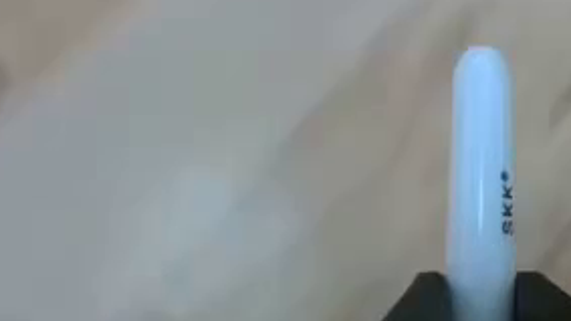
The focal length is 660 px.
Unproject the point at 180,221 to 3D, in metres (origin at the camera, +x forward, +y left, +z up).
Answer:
(0.129, 0.019, -0.012)

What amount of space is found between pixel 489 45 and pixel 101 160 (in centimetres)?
7.9

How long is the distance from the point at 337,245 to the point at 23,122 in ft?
0.210

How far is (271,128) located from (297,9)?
0.084ft

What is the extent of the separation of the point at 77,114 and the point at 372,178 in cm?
5.8

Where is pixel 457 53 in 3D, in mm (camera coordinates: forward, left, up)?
(132, -35, 22)

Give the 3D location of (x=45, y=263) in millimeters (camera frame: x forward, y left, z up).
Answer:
(130, 43, -19)

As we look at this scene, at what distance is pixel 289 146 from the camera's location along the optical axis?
5.14 inches

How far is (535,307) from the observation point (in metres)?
0.085

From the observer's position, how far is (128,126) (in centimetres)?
13.5

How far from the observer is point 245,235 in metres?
0.127

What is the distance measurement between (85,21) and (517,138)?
0.089 metres

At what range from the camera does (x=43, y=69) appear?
139mm

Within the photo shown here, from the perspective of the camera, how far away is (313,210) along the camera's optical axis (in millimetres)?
127

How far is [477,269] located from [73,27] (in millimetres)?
93

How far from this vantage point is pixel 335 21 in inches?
5.35

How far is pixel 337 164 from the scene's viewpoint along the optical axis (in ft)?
0.422

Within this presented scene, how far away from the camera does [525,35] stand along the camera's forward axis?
5.16 inches
